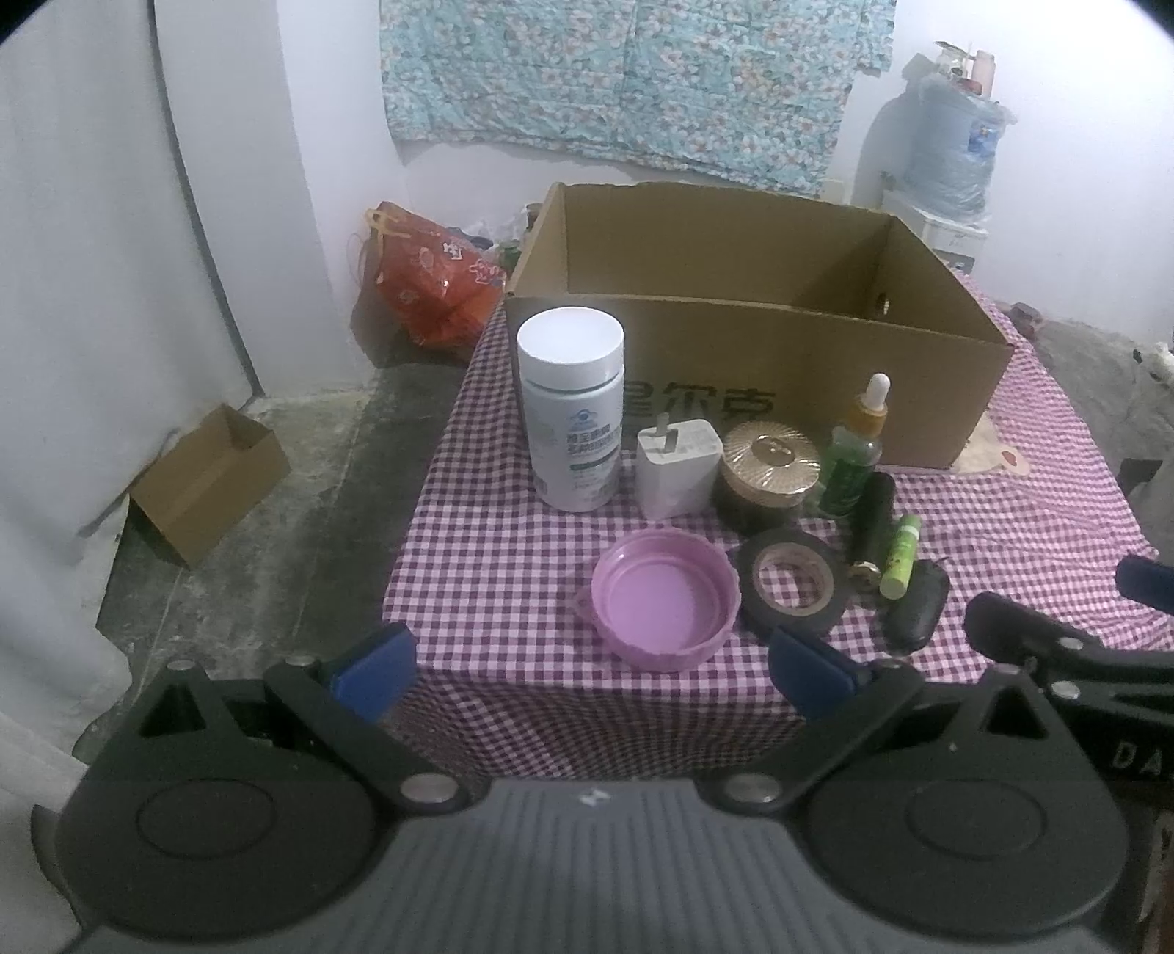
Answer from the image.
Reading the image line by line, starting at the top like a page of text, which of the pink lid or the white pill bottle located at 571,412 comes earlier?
the white pill bottle
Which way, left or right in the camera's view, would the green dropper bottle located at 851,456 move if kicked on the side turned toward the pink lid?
right
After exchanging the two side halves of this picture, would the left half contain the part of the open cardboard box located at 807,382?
yes
